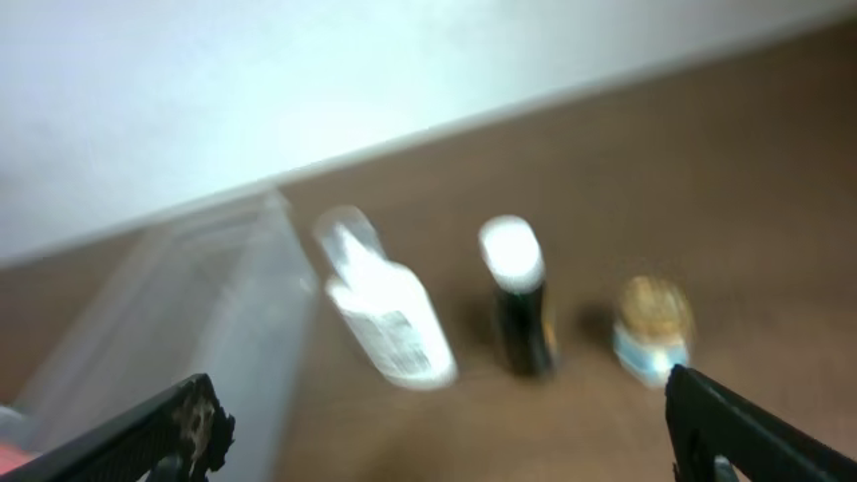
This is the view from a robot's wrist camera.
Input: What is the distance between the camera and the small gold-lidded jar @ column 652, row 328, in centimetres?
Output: 25.4 cm.
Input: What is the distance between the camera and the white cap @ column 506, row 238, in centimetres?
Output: 26.0 cm.
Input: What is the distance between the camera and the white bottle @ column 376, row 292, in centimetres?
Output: 26.9 cm.
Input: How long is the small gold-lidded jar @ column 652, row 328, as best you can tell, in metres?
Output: 0.070 m.
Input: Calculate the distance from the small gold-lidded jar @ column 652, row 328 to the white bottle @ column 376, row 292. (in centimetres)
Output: 16.6 cm.
